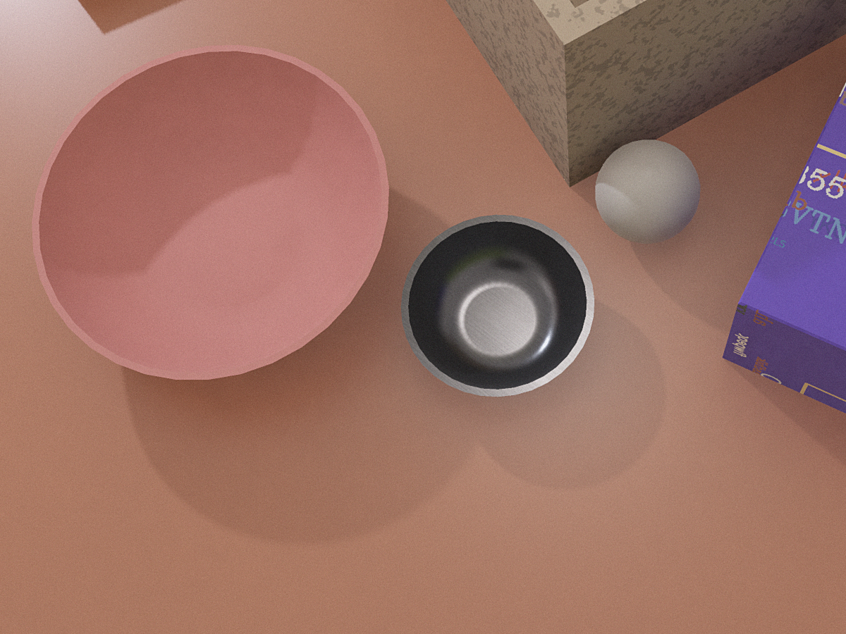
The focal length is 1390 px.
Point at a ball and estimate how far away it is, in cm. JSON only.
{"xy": [647, 191], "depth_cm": 55.0}
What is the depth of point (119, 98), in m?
0.596
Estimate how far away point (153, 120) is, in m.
0.608
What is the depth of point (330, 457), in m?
0.571
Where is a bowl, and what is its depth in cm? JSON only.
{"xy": [497, 305], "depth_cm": 58.0}
